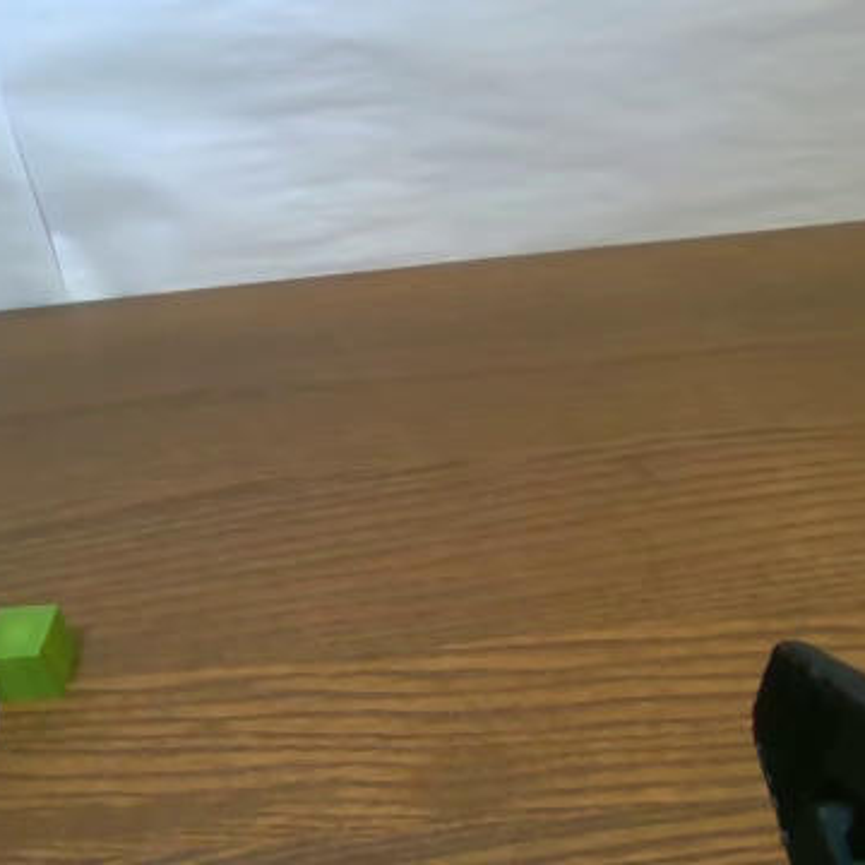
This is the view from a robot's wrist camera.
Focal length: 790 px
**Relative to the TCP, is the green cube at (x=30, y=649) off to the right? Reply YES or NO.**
NO

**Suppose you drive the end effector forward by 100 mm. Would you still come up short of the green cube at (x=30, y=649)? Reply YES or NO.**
YES

